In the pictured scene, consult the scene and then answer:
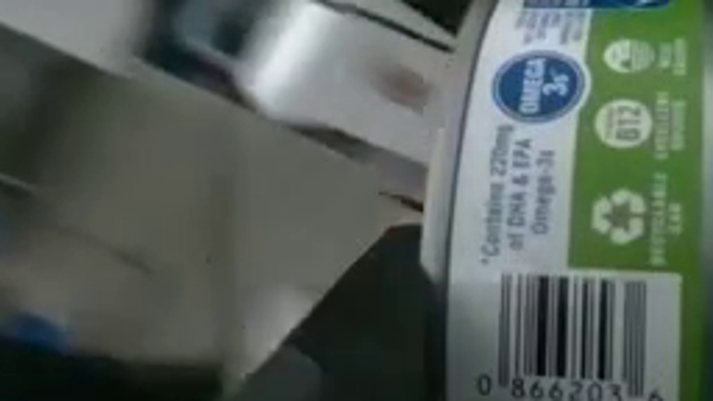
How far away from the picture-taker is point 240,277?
3.617m

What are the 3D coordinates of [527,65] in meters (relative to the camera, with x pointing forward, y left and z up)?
(0.102, -0.020, 0.016)

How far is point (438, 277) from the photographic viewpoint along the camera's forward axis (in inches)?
3.77

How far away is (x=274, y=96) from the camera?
2.323 meters

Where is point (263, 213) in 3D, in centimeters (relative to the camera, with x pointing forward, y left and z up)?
(368.2, 34.7, -4.2)

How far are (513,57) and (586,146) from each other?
0.015 meters

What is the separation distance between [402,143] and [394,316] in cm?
240.6

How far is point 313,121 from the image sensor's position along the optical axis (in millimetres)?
2384

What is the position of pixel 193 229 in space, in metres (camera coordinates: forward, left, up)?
(4.425, 0.732, -0.126)

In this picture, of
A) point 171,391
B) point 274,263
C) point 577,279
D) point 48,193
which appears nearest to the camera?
point 577,279

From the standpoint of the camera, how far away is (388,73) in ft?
7.753

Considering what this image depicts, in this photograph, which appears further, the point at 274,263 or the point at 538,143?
the point at 274,263

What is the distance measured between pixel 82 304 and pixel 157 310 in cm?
55.0

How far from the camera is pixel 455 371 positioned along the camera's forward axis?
0.238 feet

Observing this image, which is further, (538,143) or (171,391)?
(171,391)

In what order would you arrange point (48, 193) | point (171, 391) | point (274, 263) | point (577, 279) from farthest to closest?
point (48, 193) > point (274, 263) > point (171, 391) > point (577, 279)

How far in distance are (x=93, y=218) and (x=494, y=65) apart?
16.758 feet

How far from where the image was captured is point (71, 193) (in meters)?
5.030

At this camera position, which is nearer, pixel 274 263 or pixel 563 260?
pixel 563 260

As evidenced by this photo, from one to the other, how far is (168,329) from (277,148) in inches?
36.30

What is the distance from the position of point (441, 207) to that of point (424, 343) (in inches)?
0.95

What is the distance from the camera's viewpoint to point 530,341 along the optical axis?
0.090 metres

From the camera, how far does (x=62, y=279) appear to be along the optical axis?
4.773 meters
